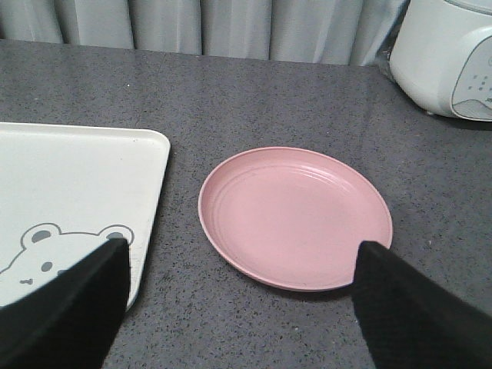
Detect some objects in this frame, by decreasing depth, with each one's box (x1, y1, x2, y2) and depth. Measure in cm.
- white rice cooker: [390, 0, 492, 121], 53.5 cm
- white bear tray: [0, 122, 170, 308], 41.7 cm
- pink oval plate: [198, 147, 392, 291], 40.6 cm

